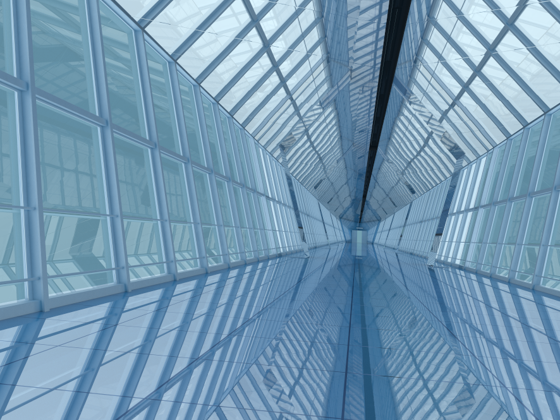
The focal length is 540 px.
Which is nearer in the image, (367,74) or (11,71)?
(367,74)

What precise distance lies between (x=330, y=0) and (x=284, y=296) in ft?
13.8

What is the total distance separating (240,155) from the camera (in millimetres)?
33186

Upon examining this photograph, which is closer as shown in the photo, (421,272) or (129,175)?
(421,272)

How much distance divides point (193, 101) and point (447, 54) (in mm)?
25678

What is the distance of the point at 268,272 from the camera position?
1281 centimetres

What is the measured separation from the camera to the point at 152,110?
9.84 meters

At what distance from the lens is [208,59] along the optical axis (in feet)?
36.0

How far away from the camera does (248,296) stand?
7950 millimetres

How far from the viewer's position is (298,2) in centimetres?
671

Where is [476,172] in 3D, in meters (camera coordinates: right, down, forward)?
(7.65, -1.41, 21.11)

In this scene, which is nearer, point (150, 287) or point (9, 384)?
point (9, 384)

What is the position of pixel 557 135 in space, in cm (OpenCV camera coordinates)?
(1608, -416, 3070)

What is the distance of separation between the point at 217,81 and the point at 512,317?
8.45 metres

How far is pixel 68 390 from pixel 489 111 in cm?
1242

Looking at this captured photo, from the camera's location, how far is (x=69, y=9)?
39471 mm

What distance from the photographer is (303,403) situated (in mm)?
3225

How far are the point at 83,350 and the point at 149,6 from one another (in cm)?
611

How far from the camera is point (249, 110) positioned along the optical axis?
1581 centimetres

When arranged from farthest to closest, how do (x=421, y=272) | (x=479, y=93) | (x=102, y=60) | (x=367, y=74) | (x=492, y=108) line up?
(x=421, y=272), (x=492, y=108), (x=479, y=93), (x=367, y=74), (x=102, y=60)

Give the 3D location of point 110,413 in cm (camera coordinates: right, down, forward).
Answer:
(-78, 90, 289)

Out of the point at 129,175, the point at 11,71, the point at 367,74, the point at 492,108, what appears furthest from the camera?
the point at 11,71

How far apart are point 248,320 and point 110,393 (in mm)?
2737
